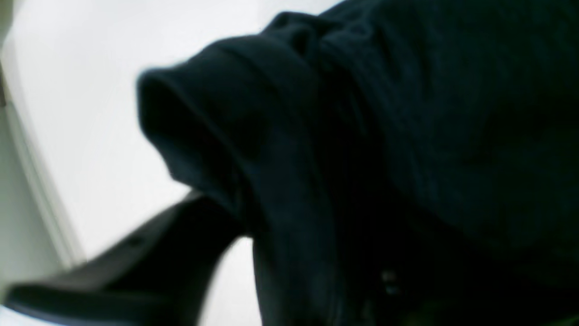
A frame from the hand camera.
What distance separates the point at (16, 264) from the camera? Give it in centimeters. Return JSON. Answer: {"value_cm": 37.7}
